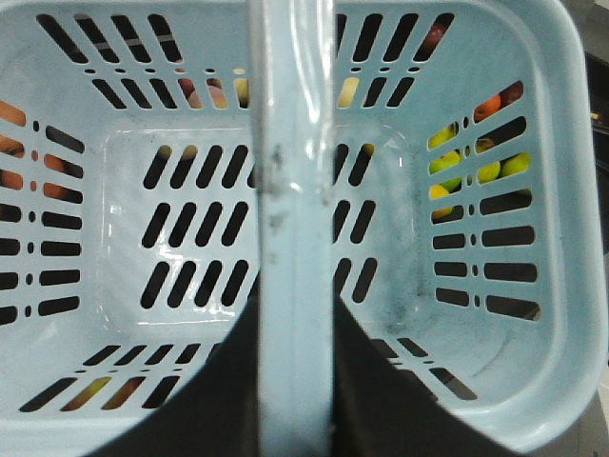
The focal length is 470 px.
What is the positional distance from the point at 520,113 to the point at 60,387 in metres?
0.262

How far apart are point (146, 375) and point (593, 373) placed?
0.208 m

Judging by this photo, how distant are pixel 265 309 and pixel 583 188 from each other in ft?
0.534

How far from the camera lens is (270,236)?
3.41 inches

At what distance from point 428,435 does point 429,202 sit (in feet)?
0.858

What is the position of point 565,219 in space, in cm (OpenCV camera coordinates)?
(11.3, 0.5, 19.6)

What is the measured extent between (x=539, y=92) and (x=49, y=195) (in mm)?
269

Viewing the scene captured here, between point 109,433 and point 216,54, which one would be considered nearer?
point 109,433

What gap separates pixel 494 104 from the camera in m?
0.250

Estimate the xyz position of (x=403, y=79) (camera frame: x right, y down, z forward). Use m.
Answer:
(0.067, -0.078, 0.286)

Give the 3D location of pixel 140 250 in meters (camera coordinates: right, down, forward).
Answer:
(-0.106, 0.030, 0.329)

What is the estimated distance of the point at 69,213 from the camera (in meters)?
0.303

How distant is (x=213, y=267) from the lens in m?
0.330

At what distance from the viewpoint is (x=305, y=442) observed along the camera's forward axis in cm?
8.2

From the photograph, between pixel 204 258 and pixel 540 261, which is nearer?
pixel 540 261

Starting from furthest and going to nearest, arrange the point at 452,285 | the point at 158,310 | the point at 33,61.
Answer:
the point at 158,310, the point at 452,285, the point at 33,61

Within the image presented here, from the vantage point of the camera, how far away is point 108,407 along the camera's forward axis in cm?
21.2

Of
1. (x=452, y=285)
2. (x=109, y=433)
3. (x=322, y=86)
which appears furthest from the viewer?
(x=452, y=285)

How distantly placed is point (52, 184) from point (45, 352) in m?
0.098

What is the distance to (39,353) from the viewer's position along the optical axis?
0.848 ft

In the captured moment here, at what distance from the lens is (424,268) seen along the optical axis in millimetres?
320

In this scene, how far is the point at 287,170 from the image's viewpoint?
87 mm
